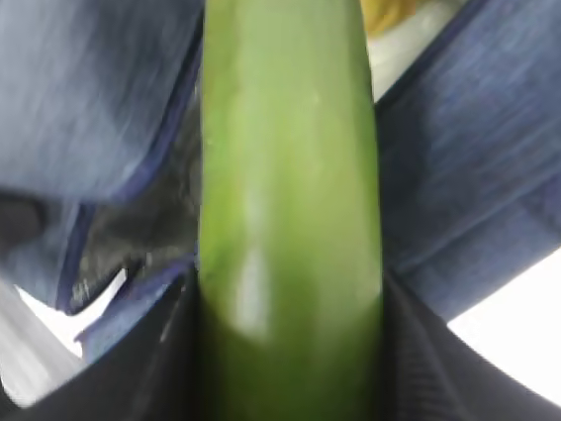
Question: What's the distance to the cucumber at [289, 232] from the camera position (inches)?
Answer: Approximately 3.5 in

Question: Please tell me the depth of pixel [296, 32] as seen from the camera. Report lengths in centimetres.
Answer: Approximately 9.3 cm

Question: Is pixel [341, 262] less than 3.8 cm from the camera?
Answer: No

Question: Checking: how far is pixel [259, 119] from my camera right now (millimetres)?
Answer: Approximately 92 mm

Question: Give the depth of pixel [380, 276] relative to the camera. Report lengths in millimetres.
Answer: Approximately 101 mm

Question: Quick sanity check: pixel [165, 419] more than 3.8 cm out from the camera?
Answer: Yes

